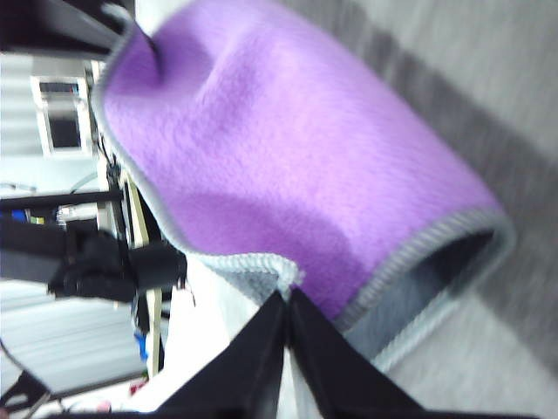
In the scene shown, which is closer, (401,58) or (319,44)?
(401,58)

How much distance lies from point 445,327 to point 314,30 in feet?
0.404

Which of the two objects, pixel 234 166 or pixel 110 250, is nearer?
pixel 234 166

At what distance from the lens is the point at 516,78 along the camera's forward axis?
0.100 metres

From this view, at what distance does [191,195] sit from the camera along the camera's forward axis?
162 millimetres

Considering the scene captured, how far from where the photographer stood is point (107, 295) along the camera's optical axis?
45.6cm

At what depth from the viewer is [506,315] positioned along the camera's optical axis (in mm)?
109

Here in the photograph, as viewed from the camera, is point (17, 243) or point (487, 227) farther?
point (17, 243)

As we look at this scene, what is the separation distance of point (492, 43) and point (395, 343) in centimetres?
9.4

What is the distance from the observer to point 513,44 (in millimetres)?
99

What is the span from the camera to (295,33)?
0.159 meters

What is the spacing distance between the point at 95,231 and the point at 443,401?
0.425 metres

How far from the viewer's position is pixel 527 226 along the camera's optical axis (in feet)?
0.330

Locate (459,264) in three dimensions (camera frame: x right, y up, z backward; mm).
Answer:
(51, -17, -116)

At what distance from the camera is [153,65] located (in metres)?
0.195

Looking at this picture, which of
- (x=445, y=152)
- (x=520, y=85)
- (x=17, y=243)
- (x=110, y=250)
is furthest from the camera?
(x=110, y=250)

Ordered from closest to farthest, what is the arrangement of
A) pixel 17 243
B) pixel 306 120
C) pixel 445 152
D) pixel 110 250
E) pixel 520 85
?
pixel 520 85, pixel 445 152, pixel 306 120, pixel 17 243, pixel 110 250

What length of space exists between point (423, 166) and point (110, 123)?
0.135m

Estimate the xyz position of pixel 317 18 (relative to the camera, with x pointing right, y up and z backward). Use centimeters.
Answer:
(1.4, 8.4, -17.6)

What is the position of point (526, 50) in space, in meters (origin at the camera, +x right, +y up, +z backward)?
(0.059, 0.039, -0.097)

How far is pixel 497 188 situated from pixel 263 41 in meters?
0.106

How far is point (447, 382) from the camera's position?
5.12 inches

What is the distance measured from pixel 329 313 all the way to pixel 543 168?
2.71 inches
